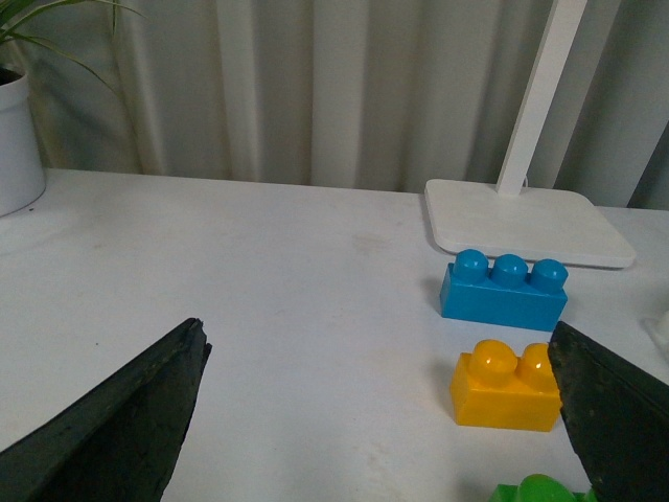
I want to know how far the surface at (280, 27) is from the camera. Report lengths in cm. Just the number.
54.7

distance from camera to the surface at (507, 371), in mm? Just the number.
255

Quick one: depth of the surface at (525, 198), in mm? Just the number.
561

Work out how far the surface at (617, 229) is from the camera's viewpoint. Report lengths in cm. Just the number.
54.2

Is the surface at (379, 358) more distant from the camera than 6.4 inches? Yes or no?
yes

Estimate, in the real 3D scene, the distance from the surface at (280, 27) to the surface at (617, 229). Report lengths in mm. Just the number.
516

